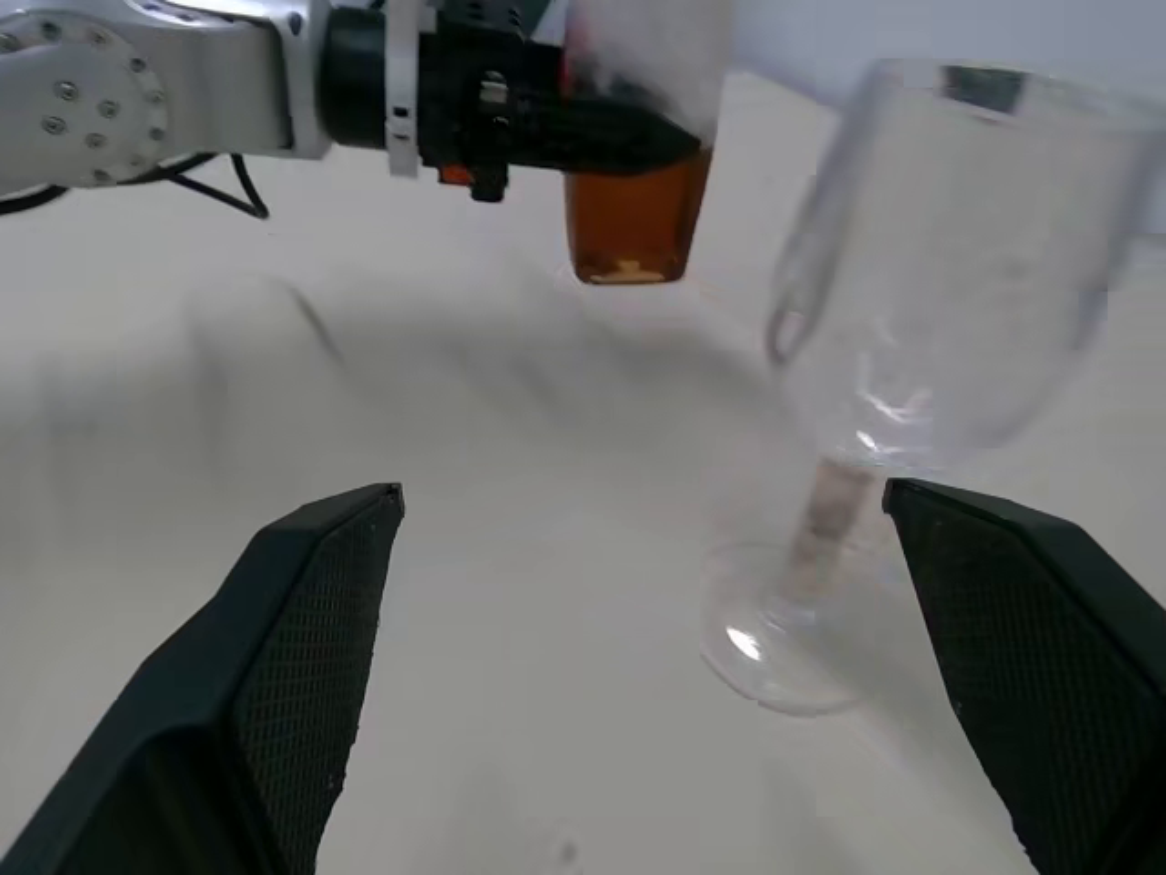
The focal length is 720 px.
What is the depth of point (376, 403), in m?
0.32
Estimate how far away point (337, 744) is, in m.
0.08
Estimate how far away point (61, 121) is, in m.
0.24
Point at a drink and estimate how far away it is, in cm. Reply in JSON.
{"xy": [638, 241], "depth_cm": 31.5}
